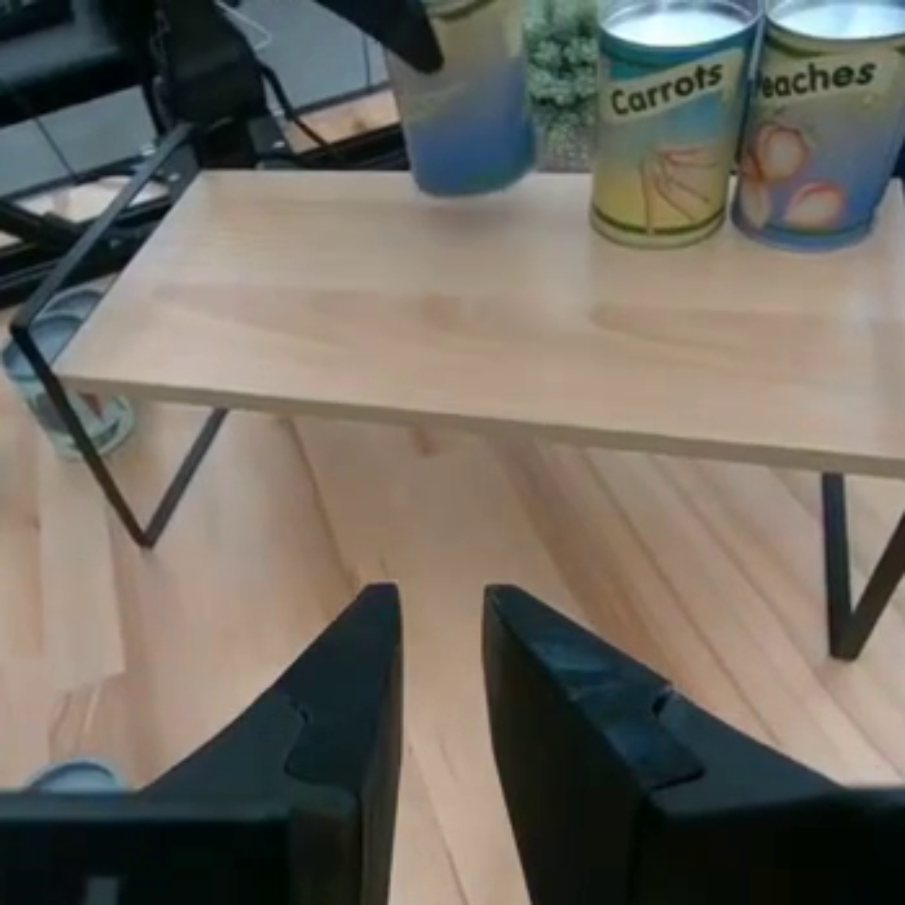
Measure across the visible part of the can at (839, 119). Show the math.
Real size ≈ 6.1 cm
Edge pixels: (753, 103), (903, 131)
Size in the image = √((903 − 753)² + (131 − 103)²) = 153 px
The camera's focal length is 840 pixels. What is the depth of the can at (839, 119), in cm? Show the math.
Depth = focal length × real size / size in the image = 840 × 6.1 / 153 = 33.5 cm
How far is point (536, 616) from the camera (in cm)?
9.2
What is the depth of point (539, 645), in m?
0.085
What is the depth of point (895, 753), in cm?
37.7
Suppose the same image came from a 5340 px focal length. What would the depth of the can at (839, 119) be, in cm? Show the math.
Depth = focal length × real size / size in the image = 5340 × 6.1 / 153 = 212.9 cm
